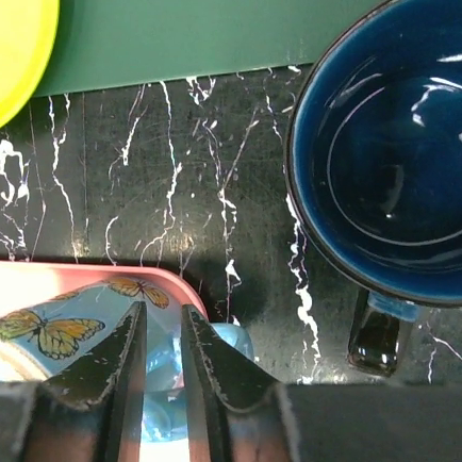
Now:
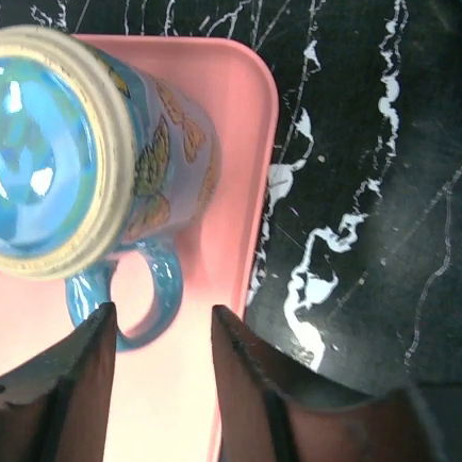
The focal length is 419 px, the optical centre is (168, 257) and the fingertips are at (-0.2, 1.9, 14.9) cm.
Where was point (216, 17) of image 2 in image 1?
[147, 240]
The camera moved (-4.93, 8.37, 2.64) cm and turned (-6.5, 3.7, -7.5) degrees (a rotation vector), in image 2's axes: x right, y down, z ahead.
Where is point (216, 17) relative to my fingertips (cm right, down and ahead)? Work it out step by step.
Same point in image 1: (147, 240)
Lens distortion: small
Without the rotation = (147, 240) rotated by (6.5, -3.7, 7.5) degrees = (125, 187)
Shift in y = 187 - 17 = 170 px
Pixels from centre = 187 - 257 = -70 px
Depth = (focal length * move down - pixels from centre * move ahead) / shift = (419 * 8.37 - (-70) * 2.64) / 170 = (3507.03 - (-184.8)) / 170 = 3691.83 / 170 = 21.7 cm
Right of the camera: about 2.6 cm
Down from the camera: about -12.6 cm
From the fingertips = (right, down, depth) - fingertips = (2.6, -12.6, 21.7) - (-0.2, 1.9, 14.9) = (2.8, -14.5, 6.8) cm
Would closing now pinch that exact spot? no
